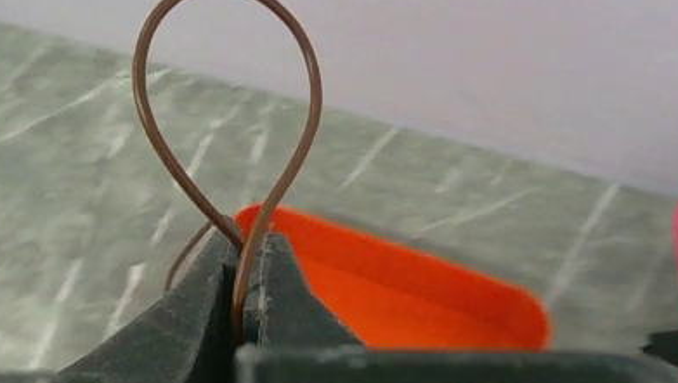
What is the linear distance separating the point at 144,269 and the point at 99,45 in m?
0.202

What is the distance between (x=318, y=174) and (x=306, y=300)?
0.413 metres

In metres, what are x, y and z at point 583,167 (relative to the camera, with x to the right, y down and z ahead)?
(0.162, -0.017, 0.516)

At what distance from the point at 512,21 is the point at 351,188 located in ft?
0.496

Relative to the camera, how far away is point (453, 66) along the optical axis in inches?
18.85

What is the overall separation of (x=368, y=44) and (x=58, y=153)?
232 mm

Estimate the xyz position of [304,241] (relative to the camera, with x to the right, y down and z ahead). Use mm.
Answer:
(-22, 30, 456)

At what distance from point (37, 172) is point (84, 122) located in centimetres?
5.1

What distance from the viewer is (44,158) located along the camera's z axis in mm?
519

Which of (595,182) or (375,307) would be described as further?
(595,182)

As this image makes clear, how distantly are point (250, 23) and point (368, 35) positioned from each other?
83 mm

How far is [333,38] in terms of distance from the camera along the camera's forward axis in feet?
1.611

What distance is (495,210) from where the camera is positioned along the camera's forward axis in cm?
50.3

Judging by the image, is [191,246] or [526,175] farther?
[526,175]

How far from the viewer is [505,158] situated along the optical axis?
1.723ft

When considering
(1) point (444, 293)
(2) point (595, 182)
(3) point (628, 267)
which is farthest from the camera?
(2) point (595, 182)

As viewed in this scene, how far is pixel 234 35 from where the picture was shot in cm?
51.8

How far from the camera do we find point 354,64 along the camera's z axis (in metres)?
0.506

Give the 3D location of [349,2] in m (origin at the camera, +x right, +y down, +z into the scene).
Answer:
(0.006, -0.117, 0.463)

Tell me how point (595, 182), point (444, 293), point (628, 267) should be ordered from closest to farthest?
point (444, 293)
point (628, 267)
point (595, 182)

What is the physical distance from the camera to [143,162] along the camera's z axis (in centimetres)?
51.8

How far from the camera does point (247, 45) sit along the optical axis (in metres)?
0.524

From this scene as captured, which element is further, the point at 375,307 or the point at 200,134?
the point at 200,134
